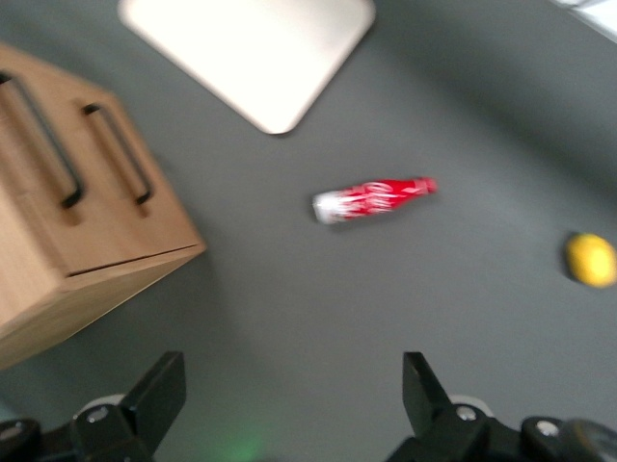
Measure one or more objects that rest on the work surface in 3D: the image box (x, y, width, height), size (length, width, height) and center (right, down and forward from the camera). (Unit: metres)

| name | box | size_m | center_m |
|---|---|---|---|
| red soda bottle | [313, 177, 125, 47] | [0.200, 0.052, 0.044] | [0.110, -0.056, 0.623] |

